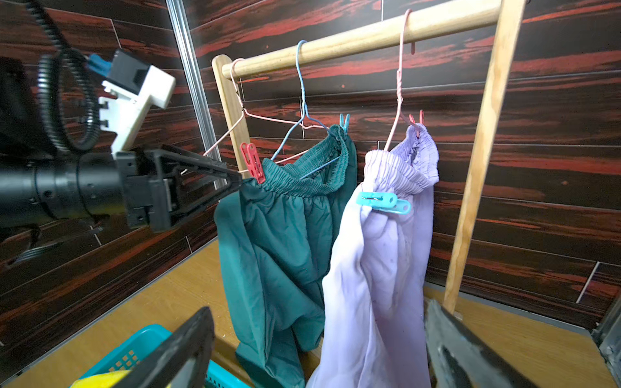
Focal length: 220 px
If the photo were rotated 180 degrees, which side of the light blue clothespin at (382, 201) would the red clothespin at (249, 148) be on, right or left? right
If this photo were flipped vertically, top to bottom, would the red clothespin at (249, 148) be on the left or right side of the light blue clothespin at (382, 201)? left
